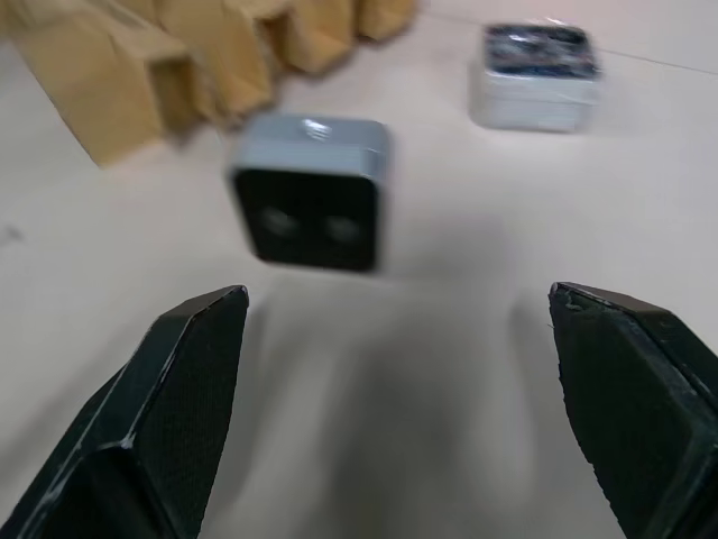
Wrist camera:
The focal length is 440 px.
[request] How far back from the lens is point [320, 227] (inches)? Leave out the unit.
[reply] 4.9
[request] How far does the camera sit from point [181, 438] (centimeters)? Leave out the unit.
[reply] 6.6
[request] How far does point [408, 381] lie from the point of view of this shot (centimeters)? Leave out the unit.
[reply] 11.2
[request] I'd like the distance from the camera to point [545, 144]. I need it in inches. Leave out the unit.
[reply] 6.7
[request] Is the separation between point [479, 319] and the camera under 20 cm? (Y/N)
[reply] Y.
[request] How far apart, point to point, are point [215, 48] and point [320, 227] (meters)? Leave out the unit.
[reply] 0.086
